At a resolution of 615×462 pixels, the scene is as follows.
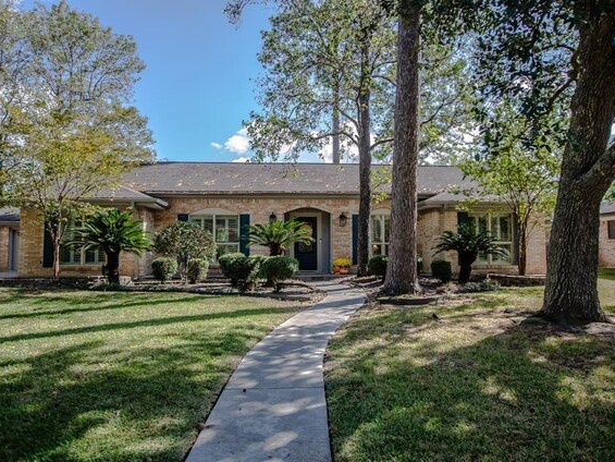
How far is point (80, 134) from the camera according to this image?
11.8 metres

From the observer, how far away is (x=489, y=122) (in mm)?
4818

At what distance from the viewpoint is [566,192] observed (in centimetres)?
615

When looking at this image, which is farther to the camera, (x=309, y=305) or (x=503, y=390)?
(x=309, y=305)

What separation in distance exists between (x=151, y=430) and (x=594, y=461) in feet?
9.21

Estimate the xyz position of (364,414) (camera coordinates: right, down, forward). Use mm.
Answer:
(425, 1380, 3142)

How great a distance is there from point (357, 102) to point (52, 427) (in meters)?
13.2

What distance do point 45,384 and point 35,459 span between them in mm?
1452

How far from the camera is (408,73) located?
355 inches

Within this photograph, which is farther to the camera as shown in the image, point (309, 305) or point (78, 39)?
point (78, 39)

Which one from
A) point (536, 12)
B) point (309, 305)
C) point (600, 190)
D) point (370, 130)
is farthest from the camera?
point (370, 130)

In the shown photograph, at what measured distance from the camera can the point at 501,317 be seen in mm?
6879

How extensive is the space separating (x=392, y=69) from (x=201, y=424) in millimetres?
13690

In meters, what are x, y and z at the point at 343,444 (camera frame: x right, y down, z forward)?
(0.23, 1.37, 2.69)

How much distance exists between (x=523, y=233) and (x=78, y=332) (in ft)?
39.3

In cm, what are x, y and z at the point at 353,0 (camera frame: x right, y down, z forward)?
(124, -625, 1133)

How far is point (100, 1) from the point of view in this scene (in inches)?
538

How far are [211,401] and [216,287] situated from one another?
871 cm

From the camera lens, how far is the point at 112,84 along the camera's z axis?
2462 cm

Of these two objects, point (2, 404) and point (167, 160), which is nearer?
point (2, 404)

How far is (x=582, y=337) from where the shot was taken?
5.41 metres

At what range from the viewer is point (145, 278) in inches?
580

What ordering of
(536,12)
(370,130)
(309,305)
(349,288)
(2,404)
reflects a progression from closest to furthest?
(2,404), (536,12), (309,305), (349,288), (370,130)
